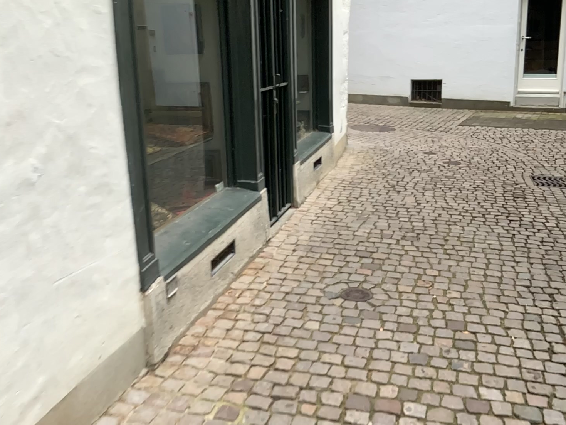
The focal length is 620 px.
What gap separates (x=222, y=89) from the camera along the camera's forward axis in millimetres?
4046

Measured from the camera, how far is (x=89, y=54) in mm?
2275

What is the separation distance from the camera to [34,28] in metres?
1.96

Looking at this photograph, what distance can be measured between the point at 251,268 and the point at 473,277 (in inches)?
55.2

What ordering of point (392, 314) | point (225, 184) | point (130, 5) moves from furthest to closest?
1. point (225, 184)
2. point (392, 314)
3. point (130, 5)

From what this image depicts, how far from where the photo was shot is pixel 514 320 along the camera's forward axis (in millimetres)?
3245

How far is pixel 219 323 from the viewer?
323 cm

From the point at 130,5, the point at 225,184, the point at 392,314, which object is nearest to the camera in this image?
the point at 130,5

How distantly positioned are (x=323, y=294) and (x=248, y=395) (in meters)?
1.12

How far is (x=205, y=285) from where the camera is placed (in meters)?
3.46

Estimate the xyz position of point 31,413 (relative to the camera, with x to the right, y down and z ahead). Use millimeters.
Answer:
(-820, 653, 2060)

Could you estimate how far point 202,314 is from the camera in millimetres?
3339

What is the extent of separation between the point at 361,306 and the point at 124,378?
1.38 meters

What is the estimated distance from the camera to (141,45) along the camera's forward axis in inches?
158

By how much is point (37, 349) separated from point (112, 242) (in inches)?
21.6

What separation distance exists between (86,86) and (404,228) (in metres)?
3.10

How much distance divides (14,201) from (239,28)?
2477mm

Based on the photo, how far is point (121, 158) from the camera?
8.32 ft

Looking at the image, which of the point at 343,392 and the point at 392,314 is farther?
the point at 392,314

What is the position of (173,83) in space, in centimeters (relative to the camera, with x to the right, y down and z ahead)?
(-73, -86, 409)

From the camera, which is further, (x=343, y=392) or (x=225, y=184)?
(x=225, y=184)

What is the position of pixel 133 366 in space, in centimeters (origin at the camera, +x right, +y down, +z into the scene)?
(-64, 66, 267)
